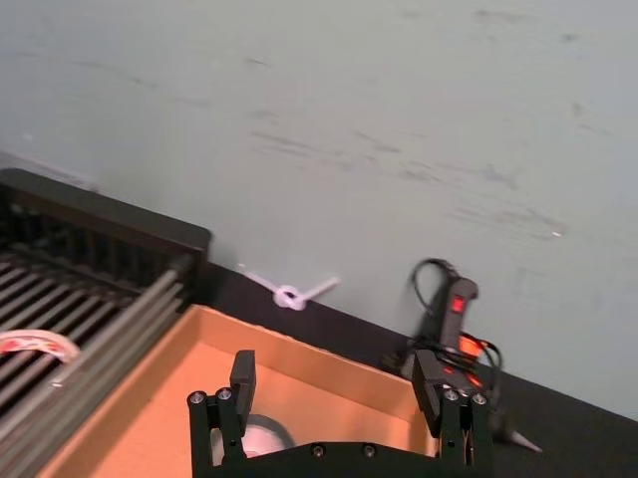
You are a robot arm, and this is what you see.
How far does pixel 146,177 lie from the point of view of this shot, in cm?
42.1 cm from the camera.
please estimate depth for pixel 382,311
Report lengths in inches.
Looks like 15.4 in.
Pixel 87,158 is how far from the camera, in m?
It's about 0.440 m away.
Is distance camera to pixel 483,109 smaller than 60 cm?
Yes.
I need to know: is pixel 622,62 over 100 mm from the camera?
Yes.
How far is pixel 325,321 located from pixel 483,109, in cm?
About 23.6 cm apart.
